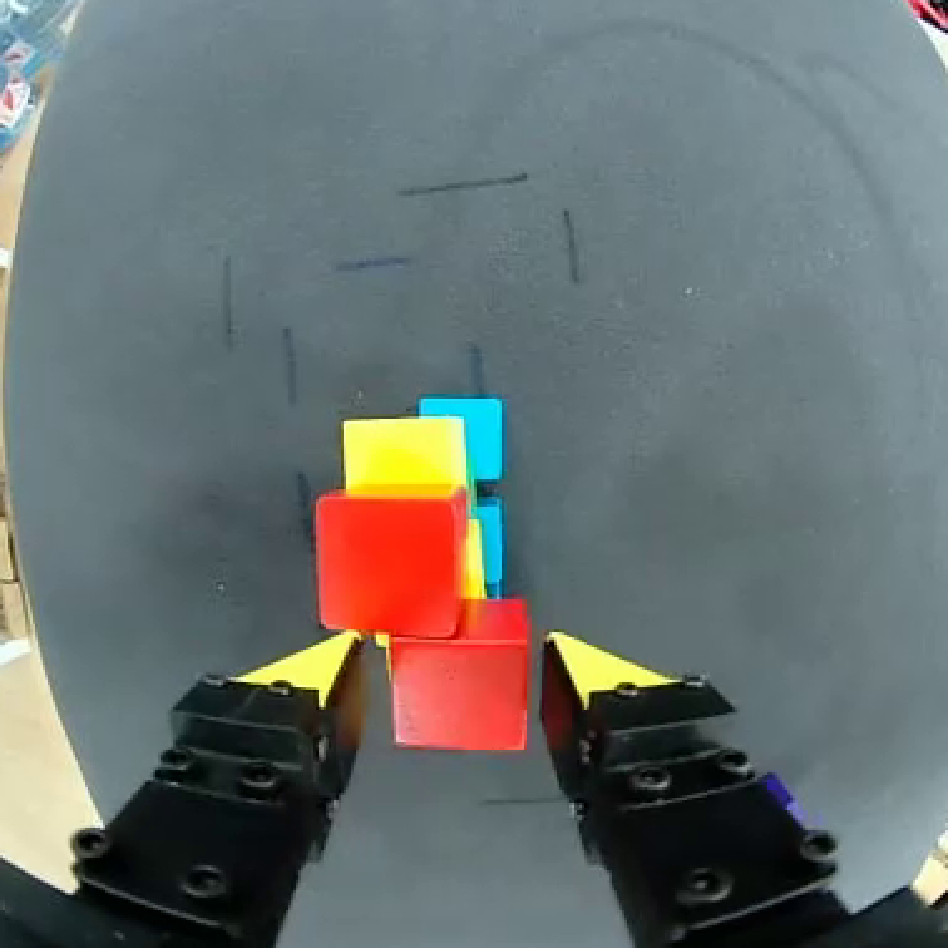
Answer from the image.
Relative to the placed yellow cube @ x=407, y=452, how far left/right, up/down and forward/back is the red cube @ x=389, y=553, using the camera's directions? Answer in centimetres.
Left 0.1 centimeters, down 2.0 centimeters and back 3.1 centimeters.
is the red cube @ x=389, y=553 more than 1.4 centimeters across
Yes.
